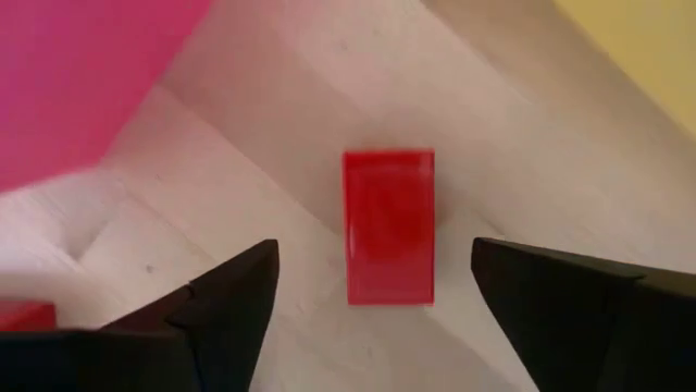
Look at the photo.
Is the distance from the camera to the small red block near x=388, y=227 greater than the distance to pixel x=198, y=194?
no
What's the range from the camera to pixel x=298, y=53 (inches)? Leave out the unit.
5.6
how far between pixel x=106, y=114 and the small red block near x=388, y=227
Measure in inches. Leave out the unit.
4.8
